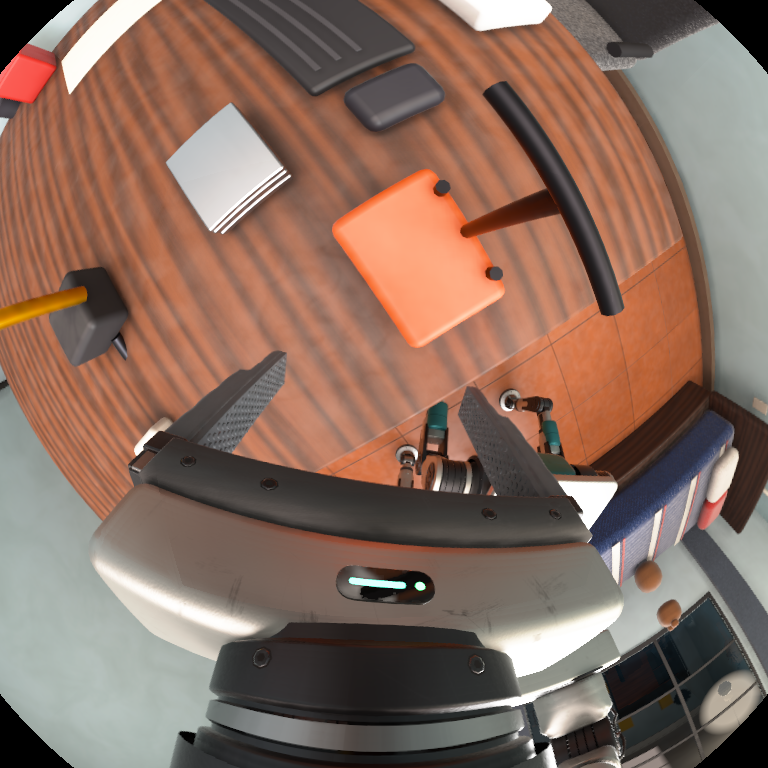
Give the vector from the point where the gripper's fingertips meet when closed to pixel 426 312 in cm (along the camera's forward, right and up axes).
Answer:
(2.7, 4.1, 5.9)

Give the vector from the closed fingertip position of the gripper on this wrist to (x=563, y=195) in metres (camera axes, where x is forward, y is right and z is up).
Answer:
(-0.130, 0.070, 0.068)

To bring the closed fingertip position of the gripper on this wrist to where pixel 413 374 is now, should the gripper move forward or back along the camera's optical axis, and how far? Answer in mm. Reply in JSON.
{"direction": "forward", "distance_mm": 133}

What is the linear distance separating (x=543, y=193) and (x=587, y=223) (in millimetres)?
22

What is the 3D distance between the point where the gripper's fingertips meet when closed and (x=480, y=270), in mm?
127

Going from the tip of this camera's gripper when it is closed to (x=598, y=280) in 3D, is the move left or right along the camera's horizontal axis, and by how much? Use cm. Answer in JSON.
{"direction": "right", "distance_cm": 8.9}

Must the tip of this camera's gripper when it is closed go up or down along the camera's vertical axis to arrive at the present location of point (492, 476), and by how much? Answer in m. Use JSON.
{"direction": "down", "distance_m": 0.047}

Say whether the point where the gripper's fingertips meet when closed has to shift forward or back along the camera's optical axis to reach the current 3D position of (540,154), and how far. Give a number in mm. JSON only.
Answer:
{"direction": "back", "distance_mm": 136}

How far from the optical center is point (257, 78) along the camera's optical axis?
7.69 inches

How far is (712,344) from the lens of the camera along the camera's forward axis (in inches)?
39.84

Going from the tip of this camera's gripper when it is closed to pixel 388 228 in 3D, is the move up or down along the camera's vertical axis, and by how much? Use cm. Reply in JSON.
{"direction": "up", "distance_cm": 12.1}

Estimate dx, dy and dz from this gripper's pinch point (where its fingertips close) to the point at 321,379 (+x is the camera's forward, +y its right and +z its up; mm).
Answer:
(133, -67, 6)

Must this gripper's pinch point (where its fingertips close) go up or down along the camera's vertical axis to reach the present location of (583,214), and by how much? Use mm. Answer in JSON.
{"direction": "up", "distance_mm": 62}

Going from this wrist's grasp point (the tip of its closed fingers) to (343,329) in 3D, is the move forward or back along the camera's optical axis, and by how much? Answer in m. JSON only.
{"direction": "forward", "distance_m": 0.112}

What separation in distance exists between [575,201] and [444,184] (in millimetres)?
140

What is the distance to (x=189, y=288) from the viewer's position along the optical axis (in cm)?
29.4

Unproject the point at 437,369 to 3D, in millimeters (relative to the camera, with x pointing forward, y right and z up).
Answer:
(339, 62, 17)

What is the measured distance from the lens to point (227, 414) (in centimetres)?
11.3

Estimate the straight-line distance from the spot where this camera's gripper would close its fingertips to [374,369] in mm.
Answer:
131

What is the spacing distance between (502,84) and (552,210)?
0.05 meters
